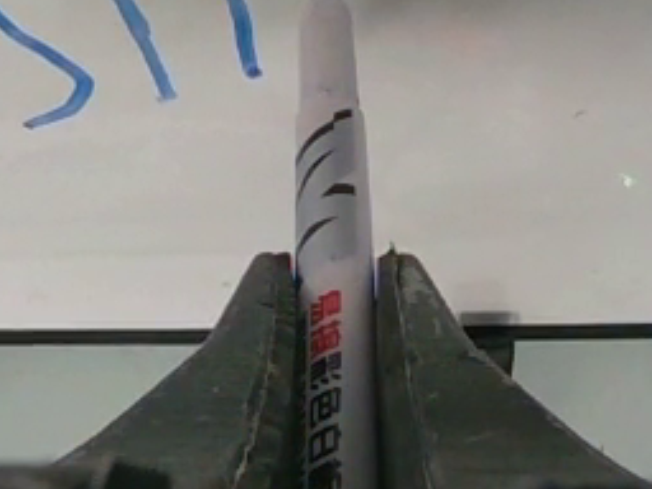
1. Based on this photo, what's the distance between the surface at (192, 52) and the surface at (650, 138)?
0.087 m
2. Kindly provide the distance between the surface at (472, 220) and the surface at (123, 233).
0.073 m
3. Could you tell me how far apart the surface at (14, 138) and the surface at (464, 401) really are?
0.138 m
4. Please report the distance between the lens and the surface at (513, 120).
0.201 m
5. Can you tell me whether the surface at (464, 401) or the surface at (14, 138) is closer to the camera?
The surface at (464, 401)
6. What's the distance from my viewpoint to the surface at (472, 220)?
0.225 m
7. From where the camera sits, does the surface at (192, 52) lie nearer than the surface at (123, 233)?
Yes
